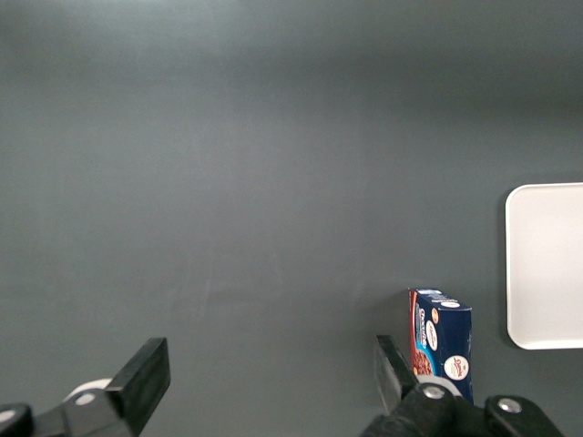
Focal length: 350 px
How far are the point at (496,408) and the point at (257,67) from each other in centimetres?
My estimate is 55.5 cm.
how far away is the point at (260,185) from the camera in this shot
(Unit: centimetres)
Around 56.1 cm.
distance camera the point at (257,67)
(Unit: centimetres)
The point at (257,67) sits about 55.2 cm away.
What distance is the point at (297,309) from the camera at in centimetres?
Somewhere near 57.0 cm.
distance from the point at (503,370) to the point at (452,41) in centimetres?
The distance is about 53.2 cm.
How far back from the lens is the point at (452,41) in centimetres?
It's roughly 54.6 cm from the lens.
